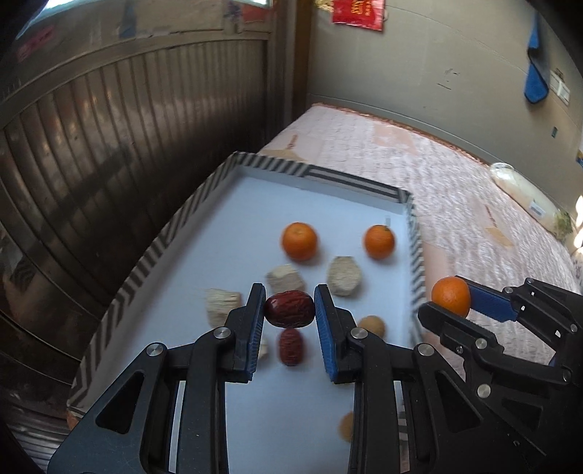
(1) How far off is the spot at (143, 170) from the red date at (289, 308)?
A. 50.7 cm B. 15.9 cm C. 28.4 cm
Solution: C
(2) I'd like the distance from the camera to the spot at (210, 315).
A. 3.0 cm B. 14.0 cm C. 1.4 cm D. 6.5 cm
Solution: B
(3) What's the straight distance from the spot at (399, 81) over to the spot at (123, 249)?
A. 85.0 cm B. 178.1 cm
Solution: A
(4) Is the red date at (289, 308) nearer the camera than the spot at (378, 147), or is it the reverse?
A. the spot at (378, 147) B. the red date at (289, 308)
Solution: B
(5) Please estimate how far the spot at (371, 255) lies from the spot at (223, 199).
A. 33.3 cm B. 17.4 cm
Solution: B
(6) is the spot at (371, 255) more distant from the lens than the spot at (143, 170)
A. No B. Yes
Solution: A
